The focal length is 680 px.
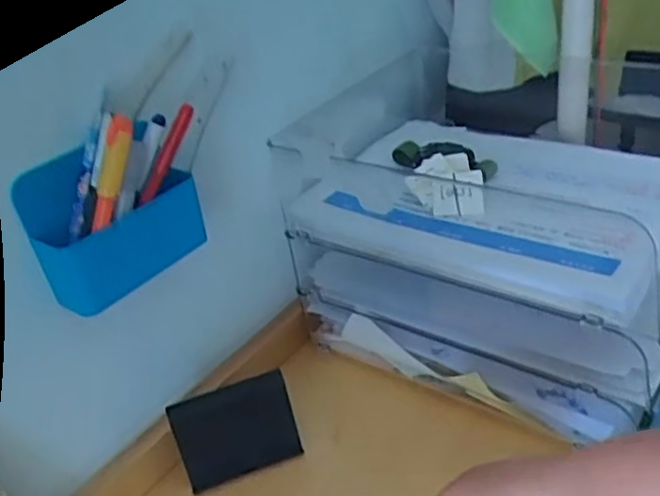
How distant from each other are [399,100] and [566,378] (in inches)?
18.39

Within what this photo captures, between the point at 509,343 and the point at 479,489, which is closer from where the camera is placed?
the point at 479,489

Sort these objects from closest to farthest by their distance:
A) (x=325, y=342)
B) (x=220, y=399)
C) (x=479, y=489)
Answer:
(x=479, y=489), (x=220, y=399), (x=325, y=342)

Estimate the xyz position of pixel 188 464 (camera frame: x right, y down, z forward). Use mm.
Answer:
(-117, 179, 563)

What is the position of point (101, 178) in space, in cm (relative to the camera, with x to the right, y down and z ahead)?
(-15.3, -4.7, 45.7)

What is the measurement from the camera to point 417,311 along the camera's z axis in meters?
0.571

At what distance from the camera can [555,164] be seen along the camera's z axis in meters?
0.617

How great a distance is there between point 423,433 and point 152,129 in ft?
1.139

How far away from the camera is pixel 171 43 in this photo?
500 millimetres

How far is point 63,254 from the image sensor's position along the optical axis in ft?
1.505

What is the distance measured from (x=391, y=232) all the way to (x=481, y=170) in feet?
0.354

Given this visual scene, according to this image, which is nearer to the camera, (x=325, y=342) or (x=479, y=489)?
(x=479, y=489)

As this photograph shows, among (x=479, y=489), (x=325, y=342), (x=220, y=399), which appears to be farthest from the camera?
(x=325, y=342)

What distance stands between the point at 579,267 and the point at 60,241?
36.7cm

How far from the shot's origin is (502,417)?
1.881ft

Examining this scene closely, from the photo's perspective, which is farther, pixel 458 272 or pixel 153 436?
pixel 153 436

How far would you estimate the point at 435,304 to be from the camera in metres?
0.553

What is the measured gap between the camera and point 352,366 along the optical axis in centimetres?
65.2

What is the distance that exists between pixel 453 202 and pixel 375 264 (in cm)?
8.4

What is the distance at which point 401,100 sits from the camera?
872 millimetres

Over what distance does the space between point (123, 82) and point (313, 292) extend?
26.4cm

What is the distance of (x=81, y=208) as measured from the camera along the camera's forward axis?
0.472m

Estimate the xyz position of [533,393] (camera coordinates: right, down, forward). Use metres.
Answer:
(0.166, 0.119, 0.555)
